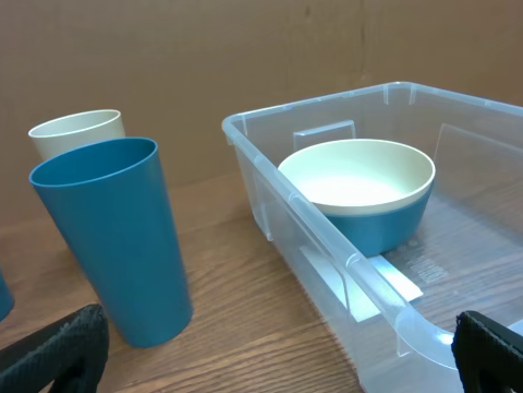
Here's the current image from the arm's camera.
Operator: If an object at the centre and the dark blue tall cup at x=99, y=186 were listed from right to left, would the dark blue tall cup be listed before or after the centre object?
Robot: after
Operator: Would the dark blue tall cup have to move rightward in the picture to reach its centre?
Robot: yes
